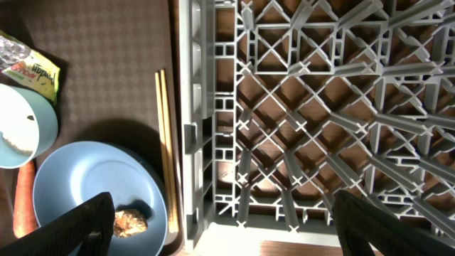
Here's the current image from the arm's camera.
The blue plate located at 90,168, relative to the gripper: left side or right side?
[A] left
[B] right
A
Could you tell me how far to the left or right the small white bowl located at 29,104 is from the fingers?
[A] left by 26.2 centimeters
[B] right by 26.2 centimeters
A
The small white bowl located at 29,104 — how far ahead of the fingertips along the approach axis?
[A] 10.3 centimeters
[B] 4.9 centimeters
[C] 2.3 centimeters
[D] 21.6 centimeters
D
